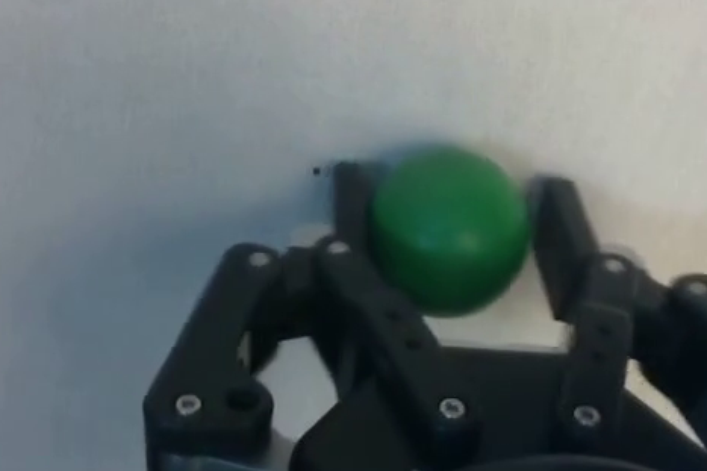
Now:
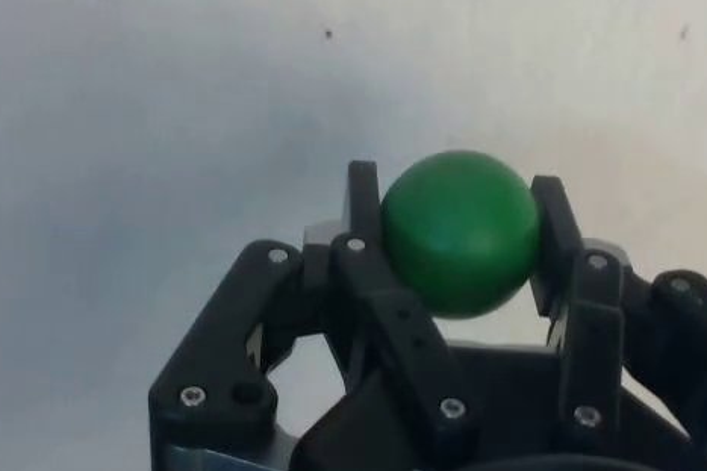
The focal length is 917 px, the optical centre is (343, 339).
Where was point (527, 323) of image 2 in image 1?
hidden
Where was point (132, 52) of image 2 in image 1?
[89, 194]
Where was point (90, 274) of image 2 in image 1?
[54, 415]
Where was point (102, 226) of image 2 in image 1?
[65, 368]
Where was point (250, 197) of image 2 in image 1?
hidden
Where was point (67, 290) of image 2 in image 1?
[29, 430]
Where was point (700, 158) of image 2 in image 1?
out of view
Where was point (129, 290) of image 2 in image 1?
[99, 429]
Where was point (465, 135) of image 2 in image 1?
hidden
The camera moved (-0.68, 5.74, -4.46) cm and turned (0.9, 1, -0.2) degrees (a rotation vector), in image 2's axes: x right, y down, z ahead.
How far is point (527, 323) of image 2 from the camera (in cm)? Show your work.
Same point in image 1: hidden, so can't triangulate
Depth ≈ 38.2 cm
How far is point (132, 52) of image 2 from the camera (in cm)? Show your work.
Same point in image 1: (89, 194)
Lens distortion: small
Corrected for the turn = (89, 194) rotated by (-0.9, -1, 0.2) degrees = (73, 207)
Parallax in y = 207 - 52 = 155 px
Pixels from centre = 207 - 339 = -132 px
Depth = (focal length * move down - pixels from centre * move ahead) / parallax = (917 * 5.74 - (-132) * (-4.46)) / 155 = (5263.58 - 588.72) / 155 = 4674.86 / 155 = 30.2 cm
